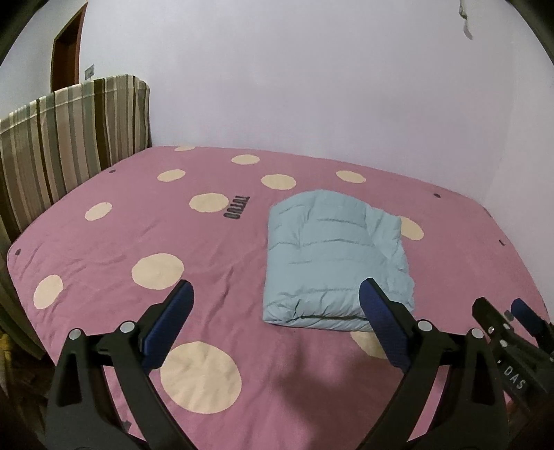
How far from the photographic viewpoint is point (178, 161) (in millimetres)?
823

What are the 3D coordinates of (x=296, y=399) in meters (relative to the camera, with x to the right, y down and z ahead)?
(0.023, 0.202, 0.189)

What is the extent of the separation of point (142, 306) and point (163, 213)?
28.8 cm

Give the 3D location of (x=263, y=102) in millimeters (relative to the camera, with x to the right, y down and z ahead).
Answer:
(-58, -534, 828)

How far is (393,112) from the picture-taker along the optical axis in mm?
693

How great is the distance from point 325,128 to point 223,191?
0.52 metres

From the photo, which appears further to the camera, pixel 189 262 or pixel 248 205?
pixel 248 205

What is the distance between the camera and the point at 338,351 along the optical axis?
0.24 metres

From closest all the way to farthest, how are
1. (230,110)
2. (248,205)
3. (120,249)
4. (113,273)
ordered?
1. (113,273)
2. (120,249)
3. (248,205)
4. (230,110)

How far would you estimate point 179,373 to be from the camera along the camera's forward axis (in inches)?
7.88

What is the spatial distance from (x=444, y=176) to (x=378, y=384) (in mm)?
946

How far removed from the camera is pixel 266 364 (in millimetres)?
227

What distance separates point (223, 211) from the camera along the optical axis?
520 millimetres

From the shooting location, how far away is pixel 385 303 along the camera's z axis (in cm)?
8.4

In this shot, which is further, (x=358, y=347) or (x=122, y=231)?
(x=122, y=231)

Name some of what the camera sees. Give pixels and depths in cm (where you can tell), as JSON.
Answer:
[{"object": "pale wall", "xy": [312, 86], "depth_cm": 73.9}, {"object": "folded jacket", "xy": [332, 263], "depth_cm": 30.9}, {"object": "striped headboard cover", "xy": [66, 145]}, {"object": "pink bedspread", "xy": [121, 235], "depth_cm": 40.9}]

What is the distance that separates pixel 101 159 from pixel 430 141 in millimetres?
1521

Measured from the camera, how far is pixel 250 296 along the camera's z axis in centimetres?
32.2
